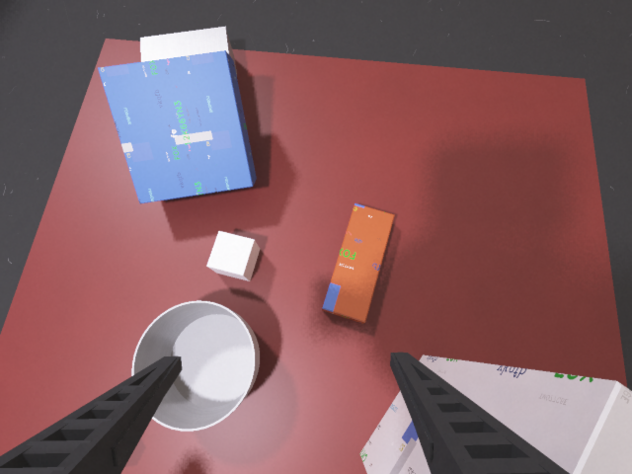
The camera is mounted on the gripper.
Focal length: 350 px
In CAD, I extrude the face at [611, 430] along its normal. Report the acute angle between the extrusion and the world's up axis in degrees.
0
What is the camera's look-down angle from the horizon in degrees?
73
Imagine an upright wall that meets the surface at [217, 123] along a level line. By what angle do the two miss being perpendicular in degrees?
35
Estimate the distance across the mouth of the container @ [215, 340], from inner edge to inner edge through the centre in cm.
7
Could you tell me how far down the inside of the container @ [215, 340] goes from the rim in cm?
4
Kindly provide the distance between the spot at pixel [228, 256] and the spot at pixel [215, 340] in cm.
6
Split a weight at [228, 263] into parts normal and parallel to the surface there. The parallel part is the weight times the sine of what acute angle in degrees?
0
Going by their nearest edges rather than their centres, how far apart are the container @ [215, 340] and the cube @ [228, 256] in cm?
2
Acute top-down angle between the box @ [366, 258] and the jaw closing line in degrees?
71
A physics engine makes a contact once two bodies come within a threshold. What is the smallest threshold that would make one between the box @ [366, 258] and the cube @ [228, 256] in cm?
6
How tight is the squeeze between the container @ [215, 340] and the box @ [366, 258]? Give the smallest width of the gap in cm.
5
